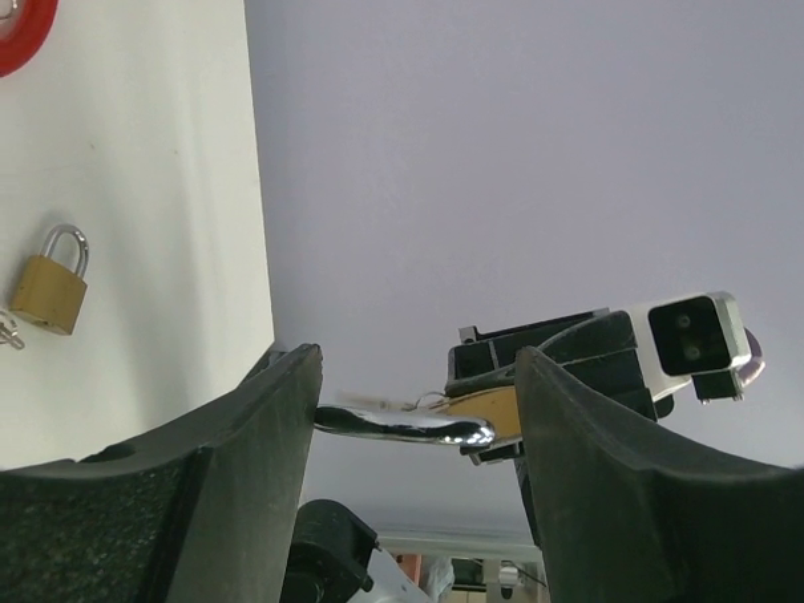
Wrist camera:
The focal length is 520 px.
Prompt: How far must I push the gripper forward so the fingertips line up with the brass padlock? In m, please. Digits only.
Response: 0.090

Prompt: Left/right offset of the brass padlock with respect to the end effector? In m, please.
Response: 0.192 to the left

